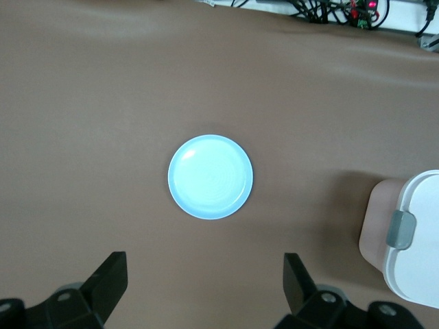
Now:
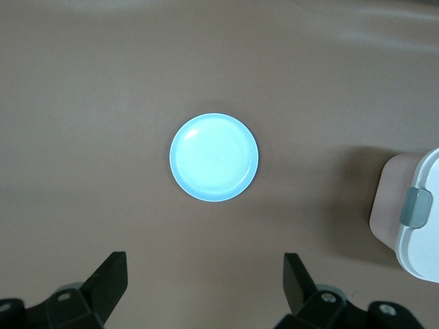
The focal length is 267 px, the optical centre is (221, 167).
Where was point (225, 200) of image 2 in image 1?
[219, 218]
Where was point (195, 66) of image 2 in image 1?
[196, 90]
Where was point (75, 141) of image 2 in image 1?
[77, 156]
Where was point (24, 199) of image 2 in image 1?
[22, 211]
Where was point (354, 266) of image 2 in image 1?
[345, 288]
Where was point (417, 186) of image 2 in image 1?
[401, 209]
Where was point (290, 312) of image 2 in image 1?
on the gripper
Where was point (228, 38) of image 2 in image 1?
[227, 67]
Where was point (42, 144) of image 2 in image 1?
[45, 158]
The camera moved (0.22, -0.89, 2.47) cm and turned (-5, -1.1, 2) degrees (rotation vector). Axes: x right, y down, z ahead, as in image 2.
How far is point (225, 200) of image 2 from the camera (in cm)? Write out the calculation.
In image 1: (219, 218)
Lens distortion: small
Without the rotation = (219, 218) rotated by (5, 1.1, -2) degrees = (225, 194)
Parallax in y = 194 - 200 = -6 px, too small to triangulate
Depth ≈ 58.6 cm
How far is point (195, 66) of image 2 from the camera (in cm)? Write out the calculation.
In image 1: (196, 90)
Lens distortion: small
Without the rotation = (196, 90) rotated by (5, 1.1, -2) degrees = (197, 65)
Parallax in x = 197 - 195 = 2 px, too small to triangulate
Depth ≈ 55.7 cm
